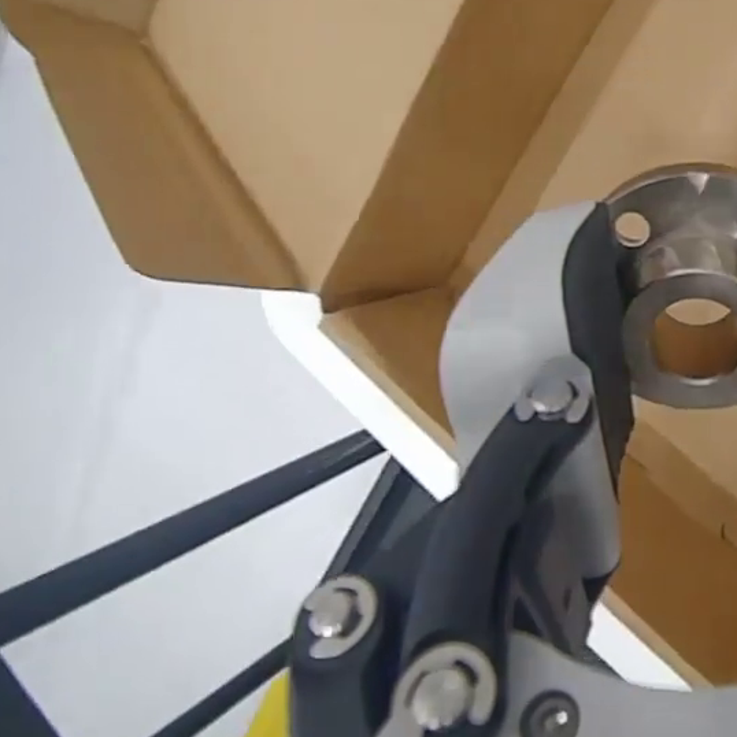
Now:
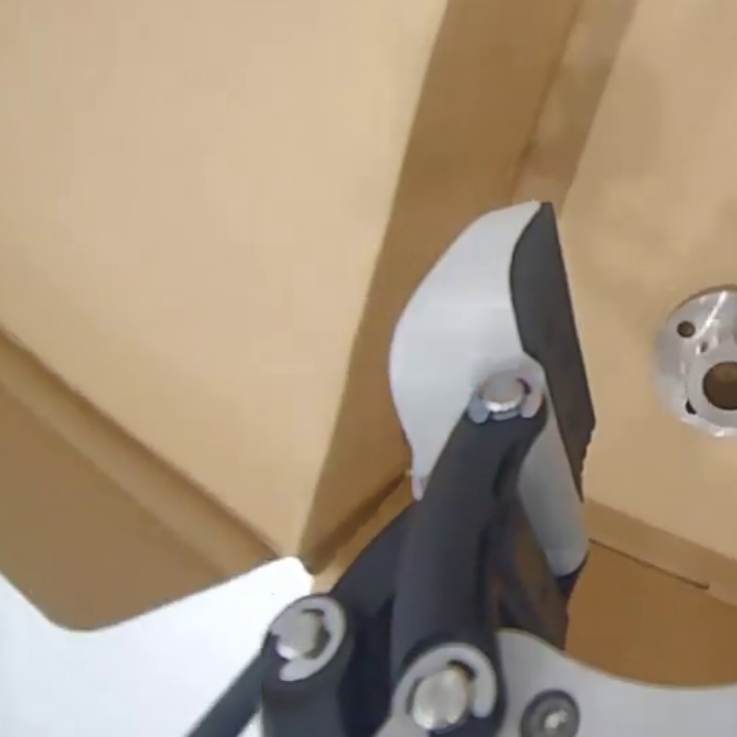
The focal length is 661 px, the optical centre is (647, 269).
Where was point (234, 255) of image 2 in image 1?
[340, 45]
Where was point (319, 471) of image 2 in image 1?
[350, 224]
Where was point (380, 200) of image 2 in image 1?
[445, 7]
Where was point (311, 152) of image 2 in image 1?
out of view
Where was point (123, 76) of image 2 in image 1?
out of view
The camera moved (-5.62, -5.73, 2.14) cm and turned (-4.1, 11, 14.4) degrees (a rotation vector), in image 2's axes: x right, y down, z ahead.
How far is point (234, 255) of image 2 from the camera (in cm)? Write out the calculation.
Same point in image 1: (340, 45)
Lens distortion: too large to triangulate
Depth ~ 18.2 cm
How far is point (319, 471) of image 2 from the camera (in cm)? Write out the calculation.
Same point in image 1: (350, 224)
Lens distortion: small
With the camera's turn undone = (350, 224) rotated by (4.1, -11, -14.4) degrees = (172, 270)
Parallax in y = 270 - 471 = -201 px
Pixels from centre = 270 - 269 = 1 px
Depth = (focal length * move down - pixels from centre * move ahead) / parallax = (661 * (-5.73) - 1 * 2.14) / (-201) = (-3787.53 - 2.14) / (-201) = -3789.67 / (-201) = 18.9 cm
